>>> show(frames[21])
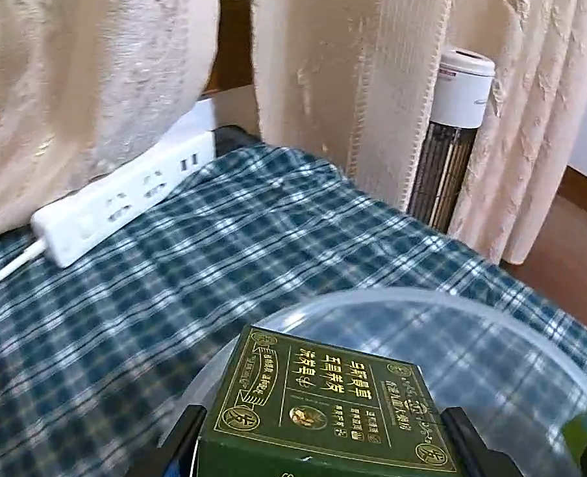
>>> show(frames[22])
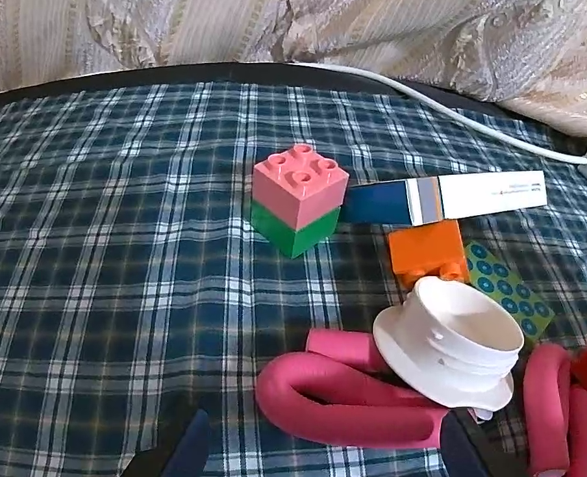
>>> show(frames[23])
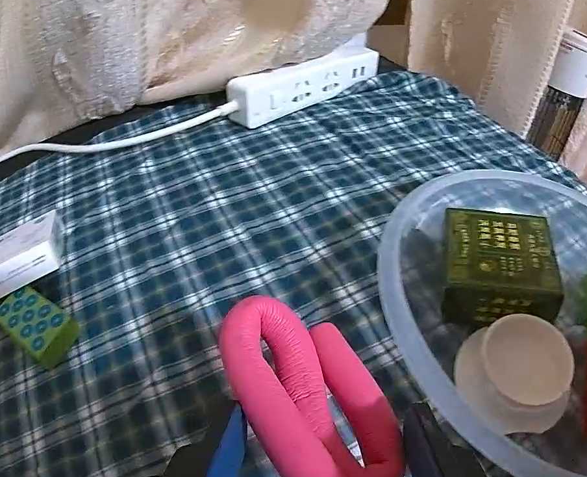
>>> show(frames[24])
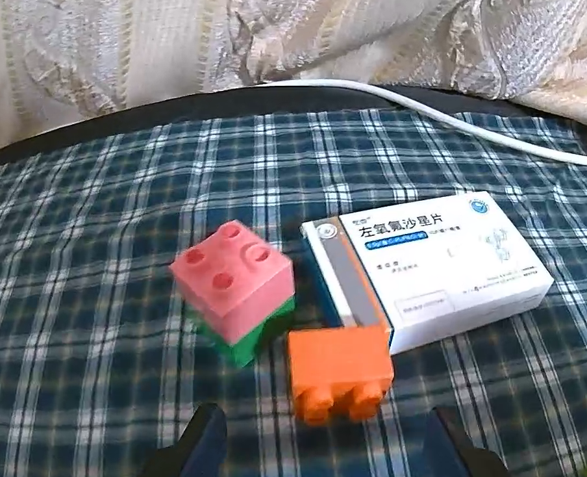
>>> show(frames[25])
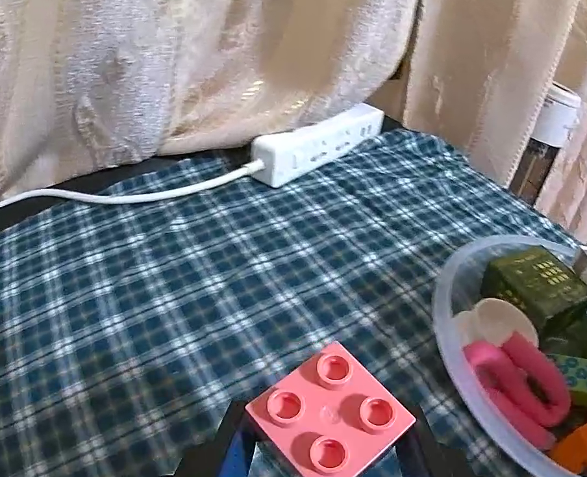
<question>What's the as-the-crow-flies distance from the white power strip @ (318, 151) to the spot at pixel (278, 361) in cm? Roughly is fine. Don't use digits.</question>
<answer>twenty-four centimetres</answer>
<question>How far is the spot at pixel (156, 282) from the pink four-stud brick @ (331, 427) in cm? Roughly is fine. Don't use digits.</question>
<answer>twenty-one centimetres</answer>
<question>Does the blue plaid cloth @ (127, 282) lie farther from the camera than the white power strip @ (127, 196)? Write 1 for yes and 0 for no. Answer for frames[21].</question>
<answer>0</answer>
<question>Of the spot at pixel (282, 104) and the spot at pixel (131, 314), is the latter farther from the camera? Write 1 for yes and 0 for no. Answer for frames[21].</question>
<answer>0</answer>
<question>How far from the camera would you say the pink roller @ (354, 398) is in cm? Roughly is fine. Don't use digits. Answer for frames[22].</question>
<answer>thirteen centimetres</answer>
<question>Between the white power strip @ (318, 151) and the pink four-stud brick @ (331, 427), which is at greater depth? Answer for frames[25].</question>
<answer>the white power strip</answer>
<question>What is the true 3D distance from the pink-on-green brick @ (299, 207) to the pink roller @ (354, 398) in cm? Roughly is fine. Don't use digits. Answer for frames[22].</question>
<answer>eight centimetres</answer>
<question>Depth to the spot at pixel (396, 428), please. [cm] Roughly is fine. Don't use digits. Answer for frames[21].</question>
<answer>nine centimetres</answer>
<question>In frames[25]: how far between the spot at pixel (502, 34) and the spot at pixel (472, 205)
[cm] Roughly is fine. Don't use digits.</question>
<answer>twenty-eight centimetres</answer>
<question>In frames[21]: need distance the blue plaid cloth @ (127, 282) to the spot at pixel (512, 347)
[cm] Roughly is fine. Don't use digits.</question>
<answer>twenty-five centimetres</answer>
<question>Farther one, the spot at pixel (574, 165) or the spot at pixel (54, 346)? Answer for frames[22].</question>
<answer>the spot at pixel (574, 165)</answer>
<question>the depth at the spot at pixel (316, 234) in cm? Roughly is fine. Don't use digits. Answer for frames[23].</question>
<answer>twenty-five centimetres</answer>
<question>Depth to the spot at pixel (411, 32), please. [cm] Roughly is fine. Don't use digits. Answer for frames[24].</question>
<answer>twenty-six centimetres</answer>
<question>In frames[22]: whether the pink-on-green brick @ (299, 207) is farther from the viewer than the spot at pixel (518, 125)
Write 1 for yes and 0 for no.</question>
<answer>0</answer>
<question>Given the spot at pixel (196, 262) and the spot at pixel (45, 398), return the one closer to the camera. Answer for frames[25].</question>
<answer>the spot at pixel (45, 398)</answer>
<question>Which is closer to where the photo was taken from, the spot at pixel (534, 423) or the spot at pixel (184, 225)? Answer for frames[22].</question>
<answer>the spot at pixel (534, 423)</answer>
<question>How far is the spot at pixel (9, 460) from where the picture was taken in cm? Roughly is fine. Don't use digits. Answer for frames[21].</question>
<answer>fifteen centimetres</answer>
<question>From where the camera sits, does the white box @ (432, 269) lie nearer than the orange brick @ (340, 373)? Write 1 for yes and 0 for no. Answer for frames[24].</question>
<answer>0</answer>
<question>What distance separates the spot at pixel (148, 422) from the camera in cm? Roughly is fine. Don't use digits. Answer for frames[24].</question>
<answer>thirteen centimetres</answer>
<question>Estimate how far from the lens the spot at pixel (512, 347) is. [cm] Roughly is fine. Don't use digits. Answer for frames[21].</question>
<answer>twenty centimetres</answer>
